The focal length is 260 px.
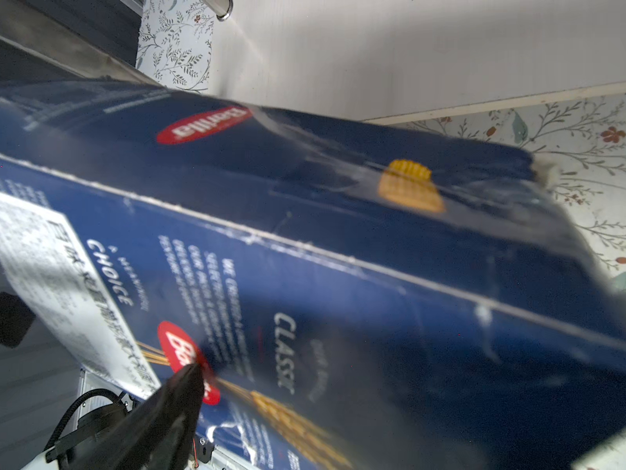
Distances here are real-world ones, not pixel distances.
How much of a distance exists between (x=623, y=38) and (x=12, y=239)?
1.154ft

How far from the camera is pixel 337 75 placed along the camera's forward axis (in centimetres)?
27.9

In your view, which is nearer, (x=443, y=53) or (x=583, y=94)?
(x=583, y=94)

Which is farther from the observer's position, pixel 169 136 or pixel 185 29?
pixel 185 29

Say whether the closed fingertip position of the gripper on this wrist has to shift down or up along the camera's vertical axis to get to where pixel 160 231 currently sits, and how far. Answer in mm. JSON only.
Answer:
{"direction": "up", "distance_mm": 49}

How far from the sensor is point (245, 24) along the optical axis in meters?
0.345

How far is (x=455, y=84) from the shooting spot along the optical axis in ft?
0.739

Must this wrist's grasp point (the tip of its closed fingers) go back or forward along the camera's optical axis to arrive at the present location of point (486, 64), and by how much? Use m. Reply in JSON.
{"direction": "forward", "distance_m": 0.119}

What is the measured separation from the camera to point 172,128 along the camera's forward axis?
0.072 meters

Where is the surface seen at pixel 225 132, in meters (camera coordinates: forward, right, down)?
(0.073, -0.024, -0.027)

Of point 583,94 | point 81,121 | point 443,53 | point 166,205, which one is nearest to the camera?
point 166,205

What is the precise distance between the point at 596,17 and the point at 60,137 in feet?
1.053

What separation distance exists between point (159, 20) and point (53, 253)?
0.671 meters

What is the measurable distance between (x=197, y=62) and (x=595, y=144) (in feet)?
1.888

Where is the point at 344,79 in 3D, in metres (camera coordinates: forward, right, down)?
(0.274, 0.034, -0.154)

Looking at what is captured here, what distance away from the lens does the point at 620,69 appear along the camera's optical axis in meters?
0.177

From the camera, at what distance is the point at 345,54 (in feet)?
0.905

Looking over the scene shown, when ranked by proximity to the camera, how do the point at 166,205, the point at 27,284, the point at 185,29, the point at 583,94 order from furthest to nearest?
the point at 185,29 > the point at 583,94 > the point at 27,284 > the point at 166,205

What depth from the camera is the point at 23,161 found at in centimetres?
6.2

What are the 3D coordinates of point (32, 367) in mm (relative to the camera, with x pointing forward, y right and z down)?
(535, -552, 244)

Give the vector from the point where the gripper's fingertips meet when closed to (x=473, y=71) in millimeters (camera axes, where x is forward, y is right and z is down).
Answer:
(124, 136, -180)

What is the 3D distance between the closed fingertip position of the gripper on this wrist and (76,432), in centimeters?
41.2

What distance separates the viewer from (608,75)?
180 mm

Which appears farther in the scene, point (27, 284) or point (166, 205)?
point (27, 284)

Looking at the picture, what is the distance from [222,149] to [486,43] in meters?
0.262

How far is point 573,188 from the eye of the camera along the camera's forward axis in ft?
0.771

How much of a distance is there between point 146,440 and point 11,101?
0.110 meters
